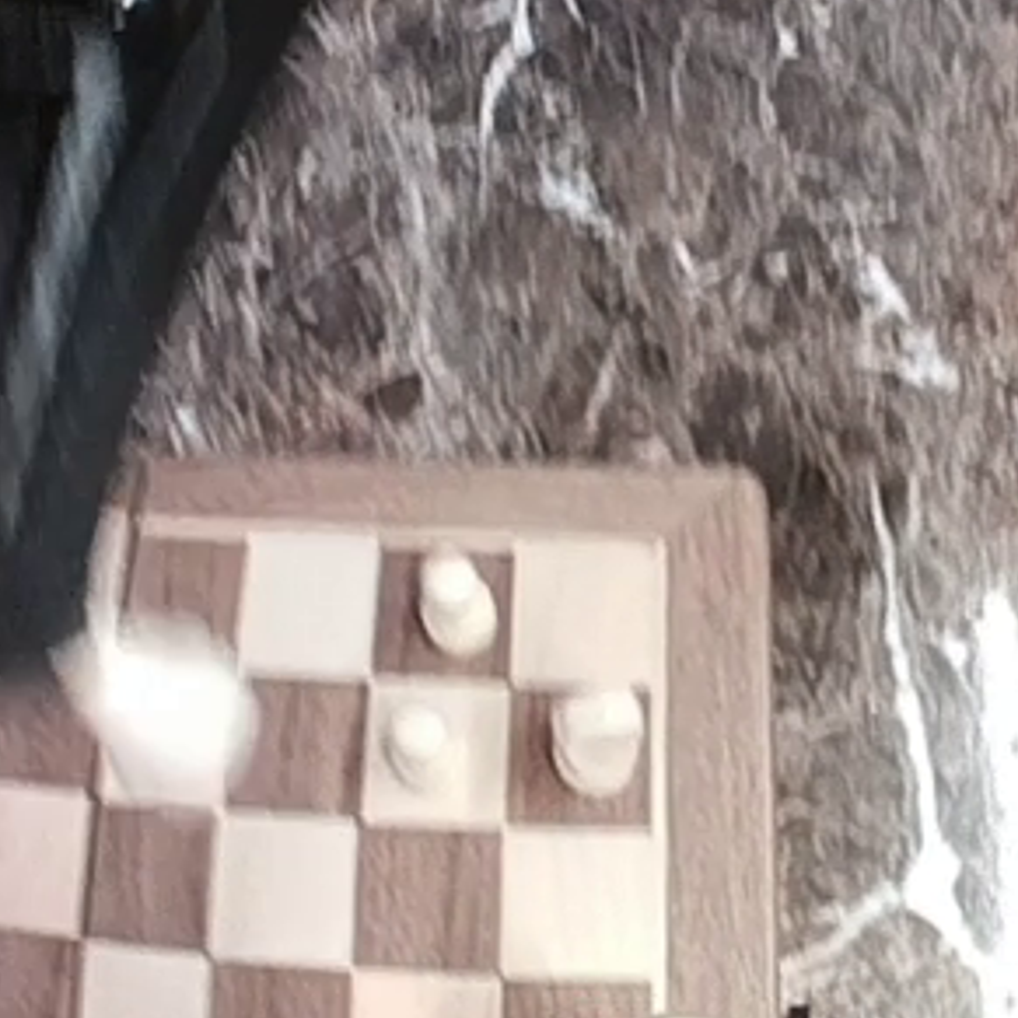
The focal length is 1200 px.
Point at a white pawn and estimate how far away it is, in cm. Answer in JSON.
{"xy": [453, 592], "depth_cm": 24.6}
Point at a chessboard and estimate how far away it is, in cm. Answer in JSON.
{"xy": [330, 970], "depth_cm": 21.7}
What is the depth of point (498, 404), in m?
0.304
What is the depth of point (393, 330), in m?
0.312
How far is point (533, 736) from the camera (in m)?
0.243
